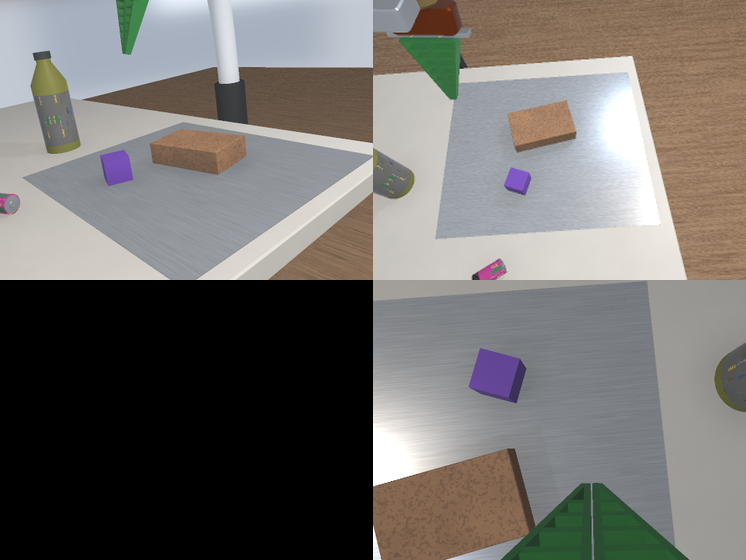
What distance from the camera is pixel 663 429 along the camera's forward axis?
31.7cm

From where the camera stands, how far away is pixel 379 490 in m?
0.295

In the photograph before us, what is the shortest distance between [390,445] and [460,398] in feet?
0.262

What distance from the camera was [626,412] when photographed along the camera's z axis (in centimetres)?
32.0

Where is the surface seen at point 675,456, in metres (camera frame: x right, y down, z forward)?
(0.114, 0.036, 0.314)

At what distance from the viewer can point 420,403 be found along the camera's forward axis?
0.334m

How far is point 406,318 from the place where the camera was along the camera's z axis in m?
0.342

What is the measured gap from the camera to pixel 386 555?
289 mm

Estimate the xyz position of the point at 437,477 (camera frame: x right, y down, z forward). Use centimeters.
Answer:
(-10.3, 4.9, 29.2)

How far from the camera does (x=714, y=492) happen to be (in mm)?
308

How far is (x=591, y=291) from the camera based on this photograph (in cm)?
33.3

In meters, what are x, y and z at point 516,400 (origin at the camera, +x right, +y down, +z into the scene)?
(-0.041, -0.019, 0.324)

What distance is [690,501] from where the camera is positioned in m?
0.309
